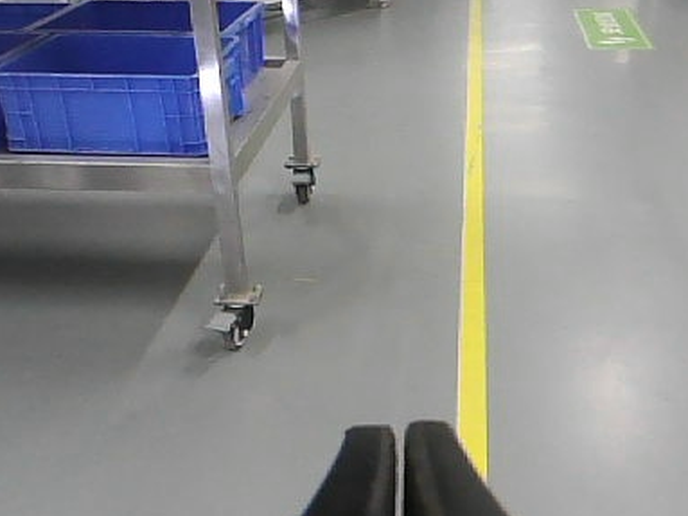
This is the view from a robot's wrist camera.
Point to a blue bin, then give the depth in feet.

(117, 88), 6 ft

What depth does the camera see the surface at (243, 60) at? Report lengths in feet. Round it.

7 ft.

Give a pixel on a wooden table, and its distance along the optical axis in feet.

I can't answer that: there isn't a wooden table in the photo.

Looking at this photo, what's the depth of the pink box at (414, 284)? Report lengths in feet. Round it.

I don't see the pink box anywhere in the frame.

